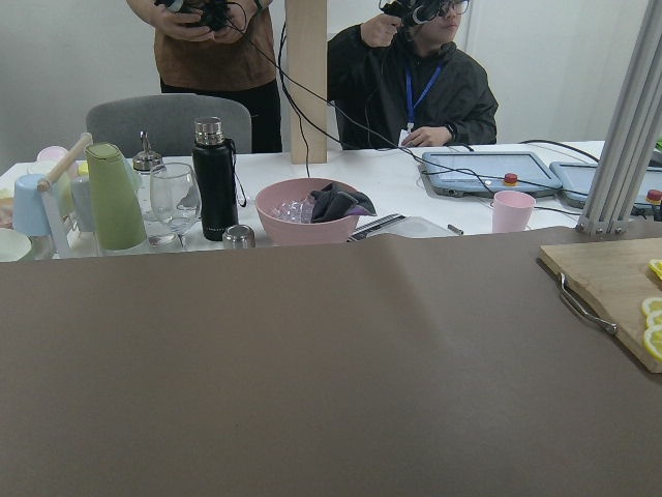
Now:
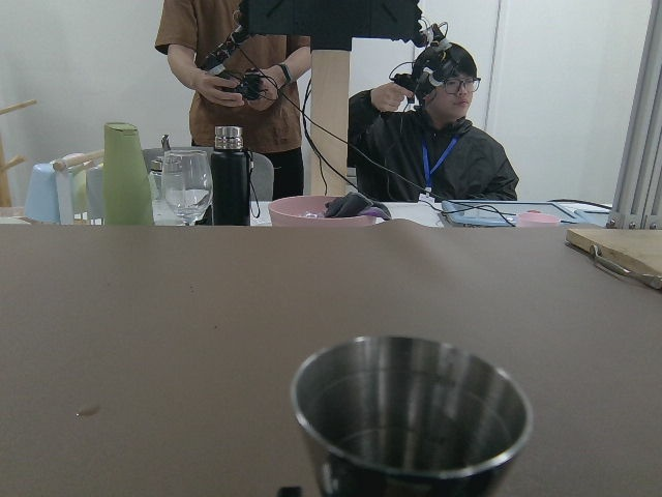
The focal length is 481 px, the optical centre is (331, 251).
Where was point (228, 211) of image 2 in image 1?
[215, 205]
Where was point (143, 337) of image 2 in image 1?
[176, 444]
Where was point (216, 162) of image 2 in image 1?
[200, 159]
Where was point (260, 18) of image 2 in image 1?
out of view
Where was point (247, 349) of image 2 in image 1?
[266, 454]
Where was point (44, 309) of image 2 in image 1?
[81, 407]
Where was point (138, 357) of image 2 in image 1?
[177, 474]
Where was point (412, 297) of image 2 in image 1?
[399, 364]
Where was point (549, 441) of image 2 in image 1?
out of view
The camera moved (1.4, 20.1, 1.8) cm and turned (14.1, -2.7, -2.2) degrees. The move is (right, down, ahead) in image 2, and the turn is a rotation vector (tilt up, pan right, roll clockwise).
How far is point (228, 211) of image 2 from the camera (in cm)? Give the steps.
Same point in image 1: (215, 205)
Lens distortion: small
Corrected for the turn = (215, 205) rotated by (-14.1, 2.7, 2.2) degrees = (238, 320)
Shift in y = 320 - 211 = 109 px
Pixels from centre = 320 - 251 = 69 px
Depth = (focal length × move down - pixels from centre × move ahead) / shift = (481 × 20.1 - 69 × 1.8) / 109 = (9668.1 - 124.2) / 109 = 9543.9 / 109 = 87.6 cm
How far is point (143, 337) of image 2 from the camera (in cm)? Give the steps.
Same point in image 1: (176, 444)
Lens distortion: small
Corrected for the turn = (176, 444) rotated by (-14.1, 2.7, 2.2) degrees = (170, 588)
Shift in y = 588 - 337 = 251 px
Pixels from centre = 588 - 251 = 337 px
Depth = (focal length × move down - pixels from centre × move ahead) / shift = (481 × 20.1 - 337 × 1.8) / 251 = (9668.1 - 606.6) / 251 = 9061.5 / 251 = 36.1 cm
